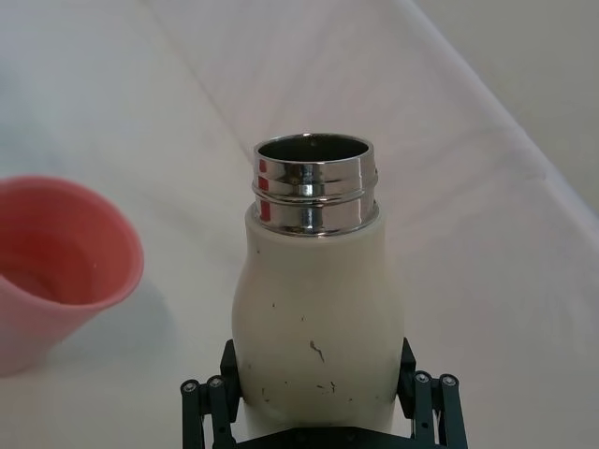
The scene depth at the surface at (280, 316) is 5.0 inches.
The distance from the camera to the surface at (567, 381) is 15.6 inches.
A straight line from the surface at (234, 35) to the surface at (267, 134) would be 6.0 inches long.
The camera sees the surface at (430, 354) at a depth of 18.1 inches.
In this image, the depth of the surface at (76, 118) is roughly 12.8 inches.
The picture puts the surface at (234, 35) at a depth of 20.8 inches.
